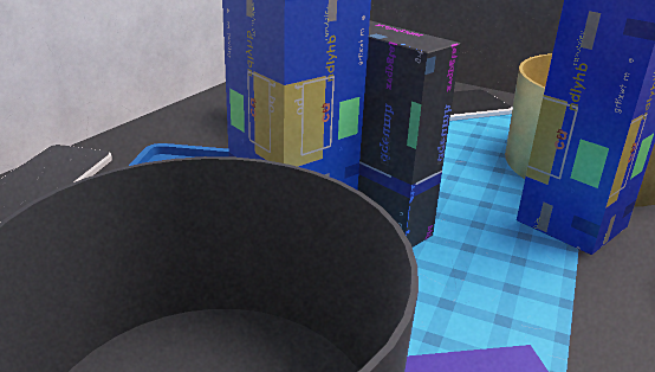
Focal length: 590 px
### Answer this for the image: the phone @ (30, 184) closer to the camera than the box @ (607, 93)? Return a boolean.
False

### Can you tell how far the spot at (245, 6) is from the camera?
Approx. 38.5 cm

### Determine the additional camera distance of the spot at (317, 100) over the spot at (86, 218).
Approx. 7.0 cm

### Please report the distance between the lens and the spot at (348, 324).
Approx. 35.8 cm

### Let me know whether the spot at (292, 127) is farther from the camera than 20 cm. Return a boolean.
True

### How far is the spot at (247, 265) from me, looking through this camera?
Approx. 38.4 cm

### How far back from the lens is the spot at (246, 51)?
Approx. 39.9 cm

